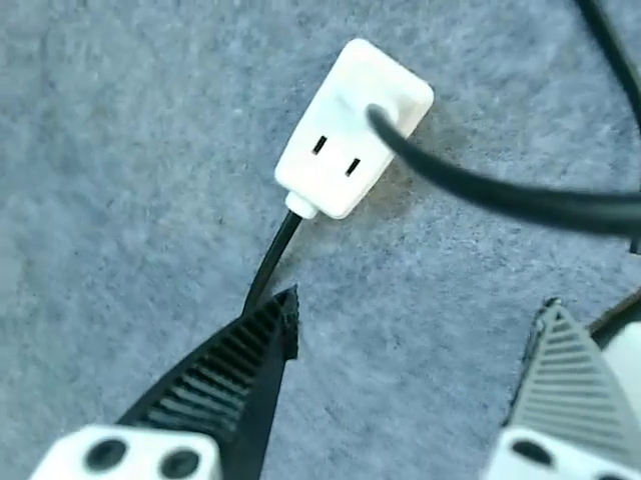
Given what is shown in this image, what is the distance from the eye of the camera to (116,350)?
8.89 inches

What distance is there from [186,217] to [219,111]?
47 mm

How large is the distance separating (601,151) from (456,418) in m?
0.122

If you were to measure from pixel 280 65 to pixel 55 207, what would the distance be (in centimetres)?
12.3

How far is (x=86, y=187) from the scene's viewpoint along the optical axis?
19.8cm

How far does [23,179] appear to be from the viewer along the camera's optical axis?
0.203 metres

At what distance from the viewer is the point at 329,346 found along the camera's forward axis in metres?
0.199

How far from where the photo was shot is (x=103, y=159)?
19.1 centimetres

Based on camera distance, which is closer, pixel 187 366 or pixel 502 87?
pixel 187 366

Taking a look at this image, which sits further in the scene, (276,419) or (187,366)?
(276,419)

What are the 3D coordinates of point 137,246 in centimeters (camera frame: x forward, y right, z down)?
(20.2, -8.1, 0.2)

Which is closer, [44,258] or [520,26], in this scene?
[520,26]

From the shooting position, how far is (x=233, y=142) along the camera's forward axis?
0.176 metres

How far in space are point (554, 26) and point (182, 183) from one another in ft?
0.472

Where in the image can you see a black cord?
(502, 196)

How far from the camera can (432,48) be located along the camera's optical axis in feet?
0.494

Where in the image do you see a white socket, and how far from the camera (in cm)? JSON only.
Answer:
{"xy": [351, 131], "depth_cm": 14.7}

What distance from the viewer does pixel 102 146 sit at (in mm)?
189

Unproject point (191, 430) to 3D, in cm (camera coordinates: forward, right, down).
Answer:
(8.2, -2.3, 3.4)
